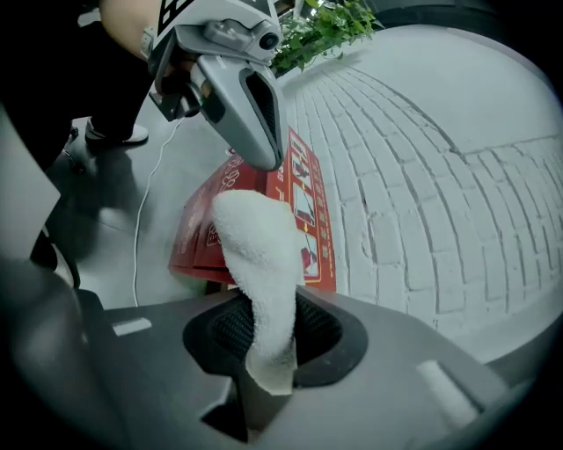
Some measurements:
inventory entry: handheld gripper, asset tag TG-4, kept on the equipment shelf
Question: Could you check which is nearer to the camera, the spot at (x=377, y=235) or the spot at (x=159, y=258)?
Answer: the spot at (x=377, y=235)

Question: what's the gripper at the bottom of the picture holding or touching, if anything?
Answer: a white fuzzy piece of fabric

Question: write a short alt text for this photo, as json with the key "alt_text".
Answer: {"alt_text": "fisheye view from a gripper with white fuzzy fabric at its jaws, near a second gripper, a red box and a white brick wall"}

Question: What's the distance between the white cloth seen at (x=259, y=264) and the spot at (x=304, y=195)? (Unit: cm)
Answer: about 17.1 cm

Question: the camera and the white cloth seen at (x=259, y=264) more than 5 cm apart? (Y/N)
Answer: Y

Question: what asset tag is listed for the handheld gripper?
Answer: the handheld gripper's asset tag is TG-4.

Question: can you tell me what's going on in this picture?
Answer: a wide-angle gripper camera looks out over a piece of white fuzzy fabric, with another gripper device, a red box, a white brick wall and part of a person in view.

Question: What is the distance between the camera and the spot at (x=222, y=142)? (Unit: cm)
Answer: about 83.4 cm

